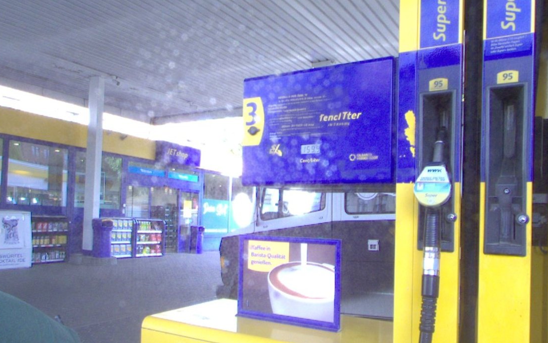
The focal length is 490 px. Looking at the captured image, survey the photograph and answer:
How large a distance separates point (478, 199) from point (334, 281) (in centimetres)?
442

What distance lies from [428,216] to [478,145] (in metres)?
0.23

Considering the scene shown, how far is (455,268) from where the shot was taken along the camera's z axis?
497 centimetres

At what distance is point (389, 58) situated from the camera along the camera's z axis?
1.29 meters

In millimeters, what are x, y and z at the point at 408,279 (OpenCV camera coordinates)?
(1432, 1090, 5167)

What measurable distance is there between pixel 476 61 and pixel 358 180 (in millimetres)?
433

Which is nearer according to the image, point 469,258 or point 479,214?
point 479,214

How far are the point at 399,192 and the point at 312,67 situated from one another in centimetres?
44

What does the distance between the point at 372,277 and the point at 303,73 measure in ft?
14.1

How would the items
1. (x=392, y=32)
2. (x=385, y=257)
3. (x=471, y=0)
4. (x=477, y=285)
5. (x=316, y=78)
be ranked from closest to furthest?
(x=392, y=32), (x=471, y=0), (x=316, y=78), (x=477, y=285), (x=385, y=257)

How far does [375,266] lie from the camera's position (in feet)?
17.7

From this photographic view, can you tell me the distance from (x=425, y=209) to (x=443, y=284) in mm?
4130

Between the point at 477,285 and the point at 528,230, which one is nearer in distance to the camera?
the point at 528,230

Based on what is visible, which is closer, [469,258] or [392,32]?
[392,32]

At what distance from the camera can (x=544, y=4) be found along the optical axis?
1.32 metres

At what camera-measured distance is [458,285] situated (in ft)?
16.2

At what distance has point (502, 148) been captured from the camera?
1.25 metres

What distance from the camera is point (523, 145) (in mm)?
1247

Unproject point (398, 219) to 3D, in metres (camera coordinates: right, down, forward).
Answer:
(0.34, 0.13, 1.35)

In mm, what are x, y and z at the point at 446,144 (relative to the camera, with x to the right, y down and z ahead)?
(476, -67, 1380)

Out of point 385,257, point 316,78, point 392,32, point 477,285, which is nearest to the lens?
point 392,32

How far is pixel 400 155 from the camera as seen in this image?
1.22 metres

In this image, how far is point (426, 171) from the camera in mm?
1150
